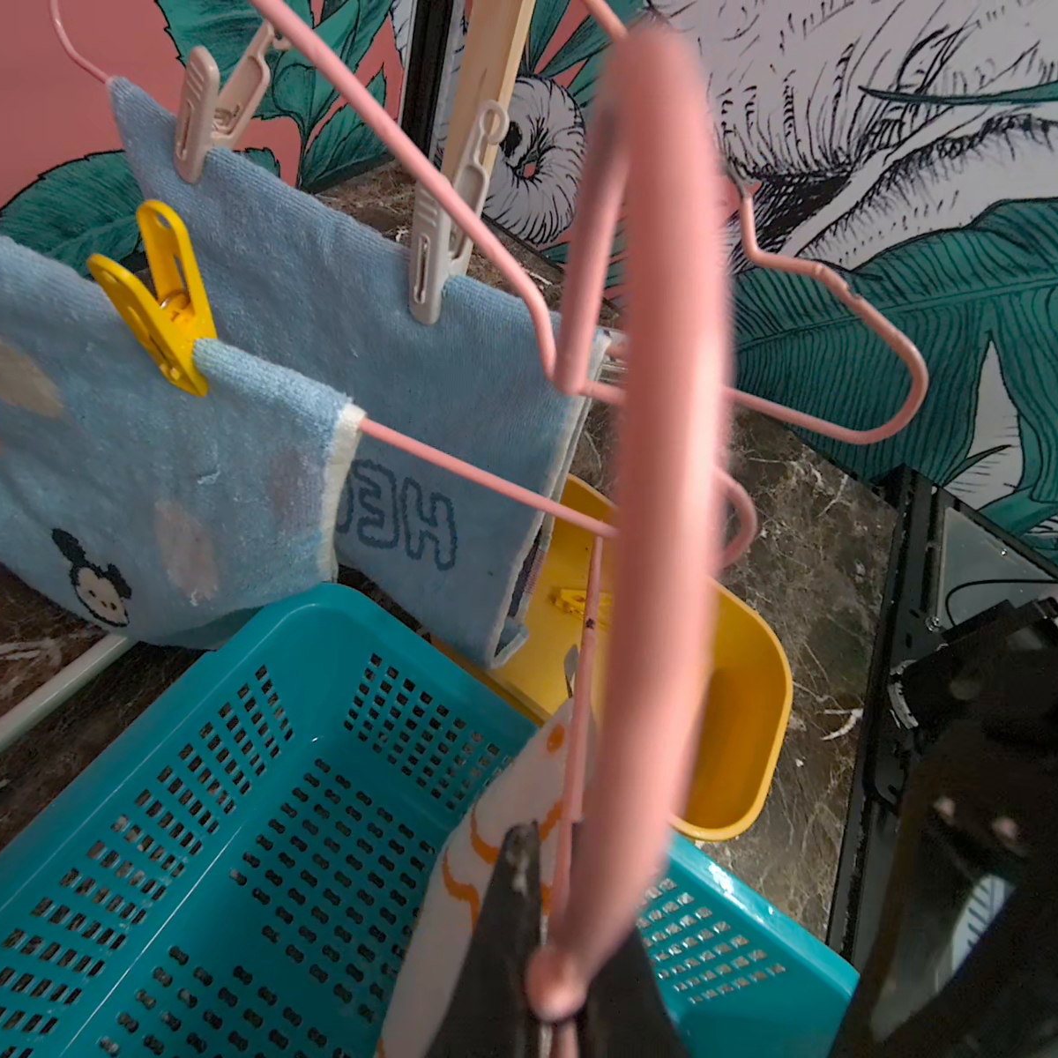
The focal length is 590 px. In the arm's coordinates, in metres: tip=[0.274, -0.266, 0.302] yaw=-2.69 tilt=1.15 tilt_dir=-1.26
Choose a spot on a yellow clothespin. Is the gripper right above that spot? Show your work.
Yellow clothespin: pixel (166, 321)
Going straight down, the gripper lands at: (379, 955)
Offset right in the image ≈ -0.102 m
Offset up in the image ≈ 0.123 m
Image right, in the arm's axes = (cos(yaw), sin(yaw)) = (cos(-2.69), sin(-2.69)) = (-0.900, -0.436)
Image up, in the arm's axes = (-sin(yaw), cos(yaw)) = (0.436, -0.900)
Move = offset right × image right + offset up × image up = -0.102 × (-0.900, -0.436) + 0.123 × (0.436, -0.900) = (0.145, -0.066) m
Target = tip + move = (0.274, -0.266) + (0.145, -0.066) = (0.419, -0.332) m
Length of the move = √(0.145² + (-0.066)²) = 0.159 m
Lined up (within 0.02 m)? 0.159 ≥ 0.02, so no
